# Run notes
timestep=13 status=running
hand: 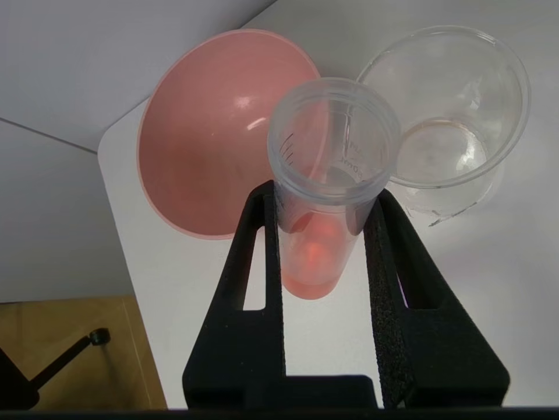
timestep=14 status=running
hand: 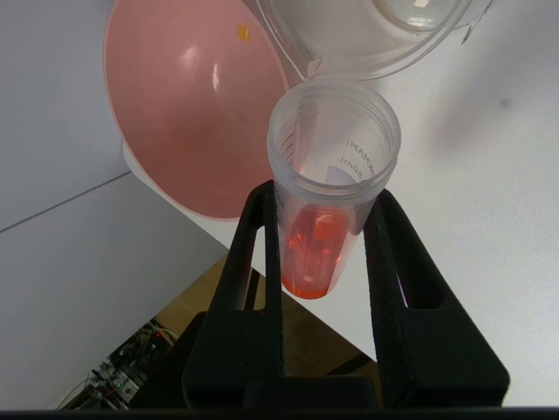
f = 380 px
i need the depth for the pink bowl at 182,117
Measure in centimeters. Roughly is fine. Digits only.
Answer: 29
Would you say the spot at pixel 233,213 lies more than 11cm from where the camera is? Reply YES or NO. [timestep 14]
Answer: YES
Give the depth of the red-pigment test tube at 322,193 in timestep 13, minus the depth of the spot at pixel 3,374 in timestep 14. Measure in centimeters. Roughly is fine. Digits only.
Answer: -37
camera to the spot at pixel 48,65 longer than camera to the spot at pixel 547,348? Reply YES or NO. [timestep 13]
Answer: YES
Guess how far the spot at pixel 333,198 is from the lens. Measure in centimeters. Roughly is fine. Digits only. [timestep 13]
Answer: 9
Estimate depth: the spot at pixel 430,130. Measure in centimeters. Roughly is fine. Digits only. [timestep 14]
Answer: 23
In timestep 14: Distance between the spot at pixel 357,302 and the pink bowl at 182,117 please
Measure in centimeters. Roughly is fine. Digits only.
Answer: 21
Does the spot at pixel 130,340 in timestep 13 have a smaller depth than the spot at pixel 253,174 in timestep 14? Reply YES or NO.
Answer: NO
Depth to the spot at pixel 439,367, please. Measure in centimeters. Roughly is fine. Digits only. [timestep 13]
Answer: 7
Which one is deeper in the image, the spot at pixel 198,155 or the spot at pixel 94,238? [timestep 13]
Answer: spot at pixel 94,238
